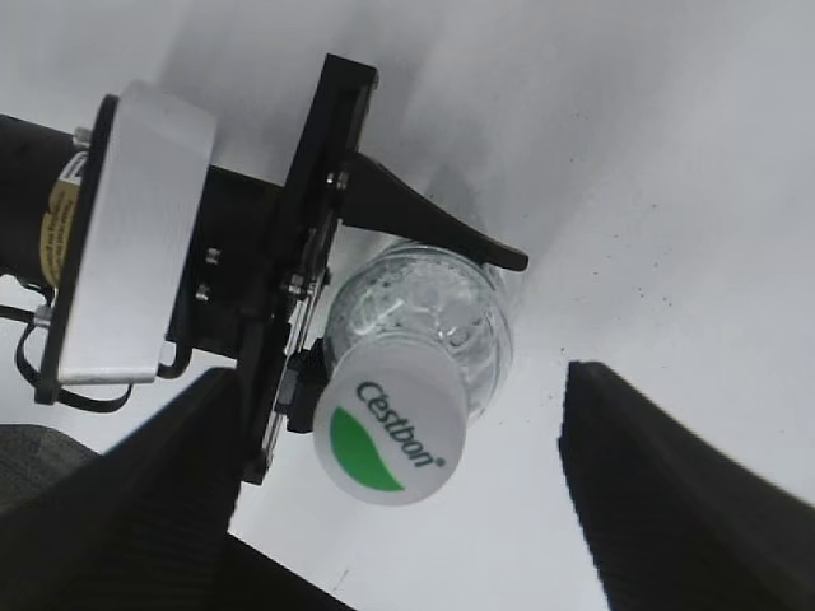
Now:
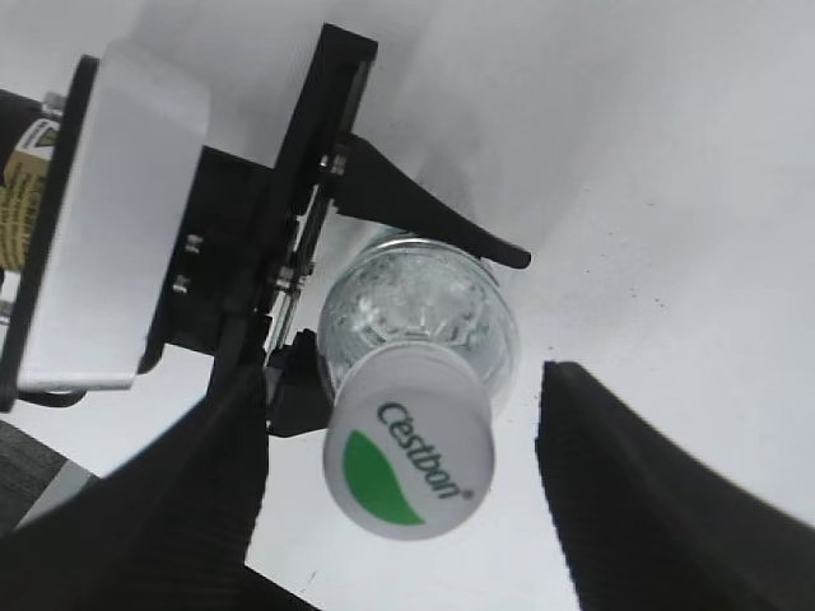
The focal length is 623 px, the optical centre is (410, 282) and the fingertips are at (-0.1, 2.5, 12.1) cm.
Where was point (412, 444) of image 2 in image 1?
[388, 418]
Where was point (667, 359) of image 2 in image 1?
[679, 357]
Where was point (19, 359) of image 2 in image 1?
[59, 356]
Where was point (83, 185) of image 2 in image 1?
[107, 205]
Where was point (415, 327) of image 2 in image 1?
[408, 325]
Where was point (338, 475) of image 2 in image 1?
[326, 447]
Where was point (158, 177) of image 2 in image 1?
[170, 194]
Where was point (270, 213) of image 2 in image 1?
[281, 226]
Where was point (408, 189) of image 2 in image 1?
[410, 200]
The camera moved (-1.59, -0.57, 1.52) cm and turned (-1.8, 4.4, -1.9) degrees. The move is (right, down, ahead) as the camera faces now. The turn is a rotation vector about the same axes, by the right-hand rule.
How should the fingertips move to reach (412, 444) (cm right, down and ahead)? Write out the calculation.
Same point in image 1: (388, 418)
Lens distortion: small
Corrected for the turn = (388, 418) rotated by (1.8, -4.4, 1.9) degrees = (336, 397)
Disparity in x = 336 - 412 = -76 px
Pixels from centre = 336 - 410 = -74 px
Depth = (focal length × move right - pixels from centre × move ahead) / disparity = (623 × (-1.59) - (-74) × 1.52) / (-76) = (-990.57 - (-112.48)) / (-76) = -878.09 / (-76) = 11.6 cm
Right of the camera = (x - centre x) × depth / focal length = (412 - 410) × 11.6 / 623 = 0.0 cm
Down from the camera = (y - centre y) × depth / focal length = (444 - 282) × 11.6 / 623 = 3.0 cm
Offset = (right, down, depth) - fingertips = (0.0, 3.0, 11.6) - (-0.1, 2.5, 12.1) = (0.1, 0.5, -0.5) cm
Between the fingers? yes
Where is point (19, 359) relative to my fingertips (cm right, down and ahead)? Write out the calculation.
Same point in image 1: (59, 356)
Lens distortion: small
Corrected for the turn = (59, 356) rotated by (1.8, -4.4, 1.9) degrees = (-8, 326)
Disparity in y = 326 - 359 = -33 px
Pixels from centre = 326 - 282 = 44 px
Depth = (focal length × move down - pixels from centre × move ahead) / disparity = (623 × (-0.57) - 44 × 1.52) / (-33) = (-355.11 - 66.88) / (-33) = -421.99 / (-33) = 12.8 cm
Right of the camera = (x - centre x) × depth / focal length = (19 - 410) × 12.8 / 623 = -8.0 cm
Down from the camera = (y - centre y) × depth / focal length = (359 - 282) × 12.8 / 623 = 1.6 cm
Offset = (right, down, depth) - fingertips = (-8.0, 1.6, 12.8) - (-0.1, 2.5, 12.1) = (-7.9, -0.9, 0.7) cm
Between the fingers? no
